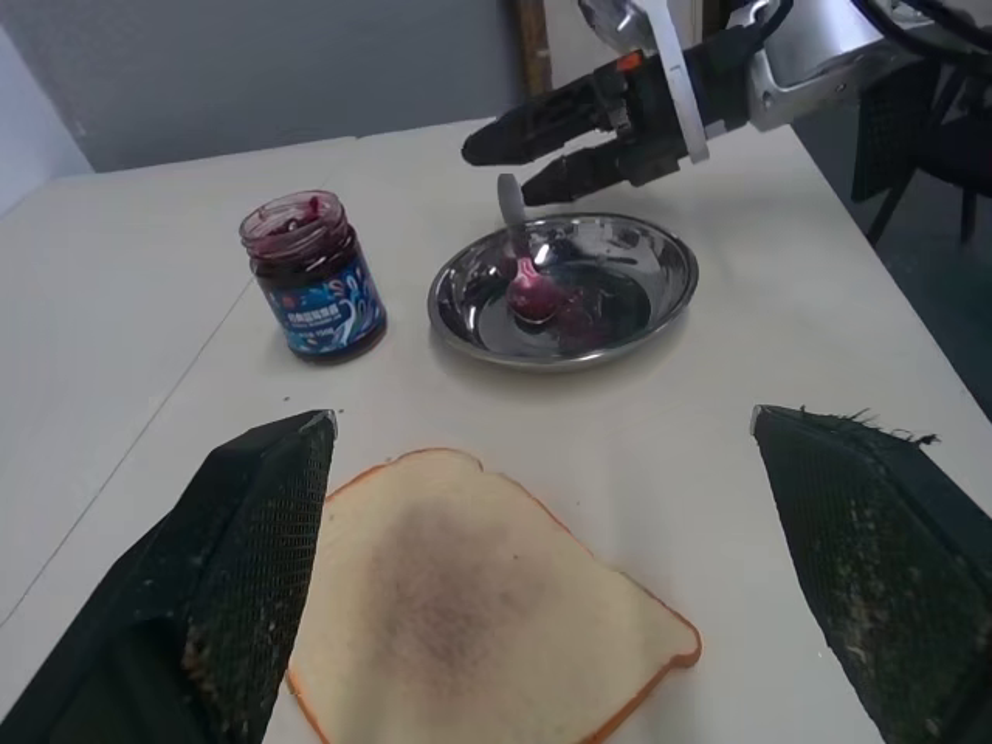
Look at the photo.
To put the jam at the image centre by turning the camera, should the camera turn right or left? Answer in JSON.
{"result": "left"}
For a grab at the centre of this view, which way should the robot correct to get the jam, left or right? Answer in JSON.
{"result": "left"}
